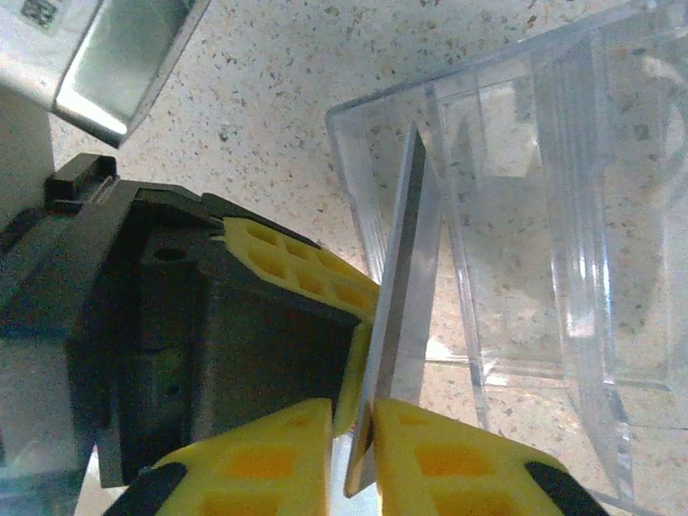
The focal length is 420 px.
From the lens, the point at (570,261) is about 13.7 cm away.
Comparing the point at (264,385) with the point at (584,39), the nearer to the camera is the point at (264,385).
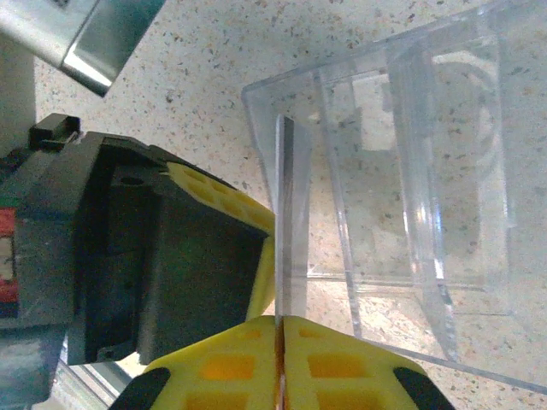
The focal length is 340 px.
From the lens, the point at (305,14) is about 15.1 cm away.
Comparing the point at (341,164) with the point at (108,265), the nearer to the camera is the point at (108,265).
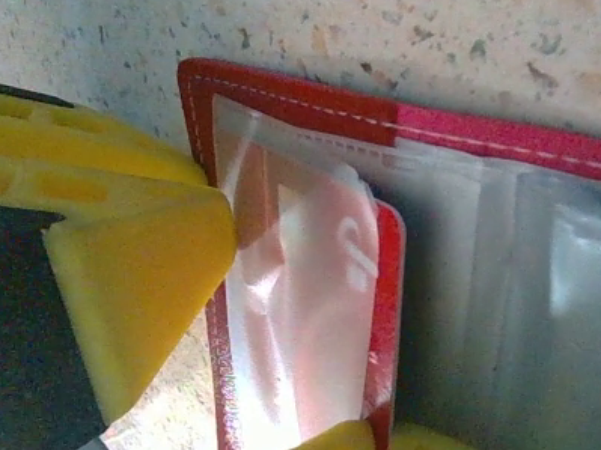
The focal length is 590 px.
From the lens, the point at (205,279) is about 10.7 cm away.
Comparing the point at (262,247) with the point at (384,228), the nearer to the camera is the point at (384,228).
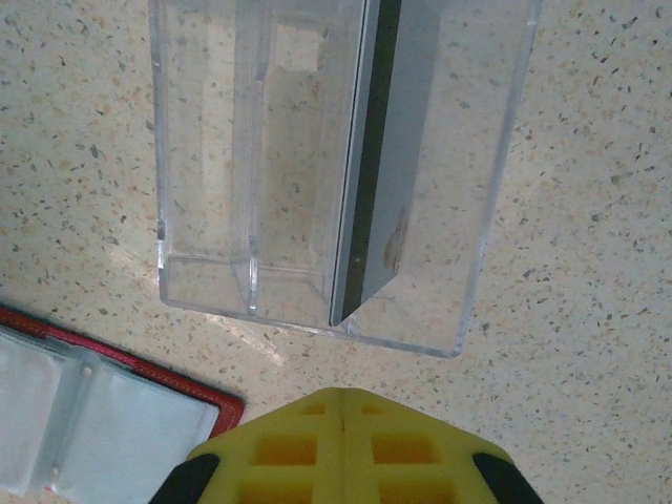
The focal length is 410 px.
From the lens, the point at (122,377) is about 19.5 cm away.
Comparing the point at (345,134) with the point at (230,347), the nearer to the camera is the point at (345,134).
